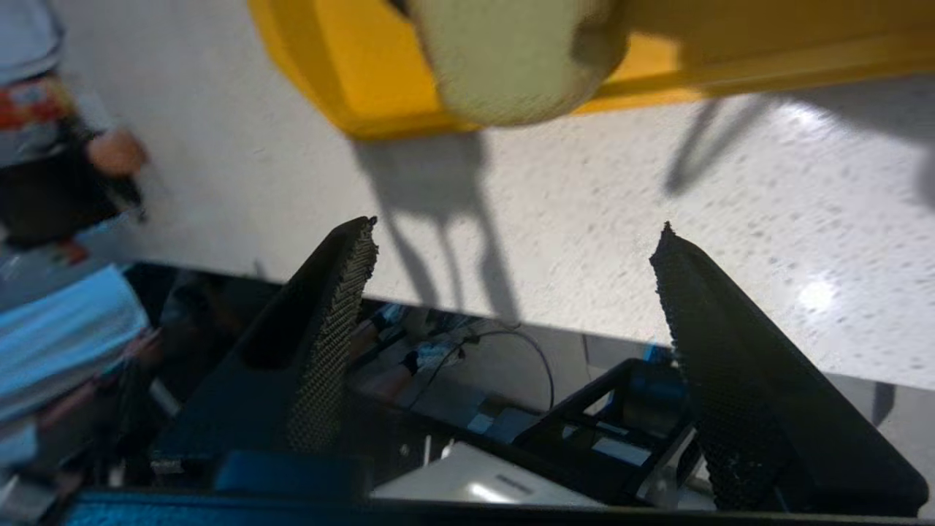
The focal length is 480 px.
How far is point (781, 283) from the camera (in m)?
0.229
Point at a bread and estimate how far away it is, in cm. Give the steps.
Pixel: (512, 58)
Edges: (429, 63), (620, 63)
Apparent size = 620 − 429 = 191 px
Real size ≈ 9.1 cm
Depth = focal length × real size / apparent size = 480 × 9.1 / 191 = 22.9 cm
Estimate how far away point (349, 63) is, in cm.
32.7
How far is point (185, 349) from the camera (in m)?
1.016
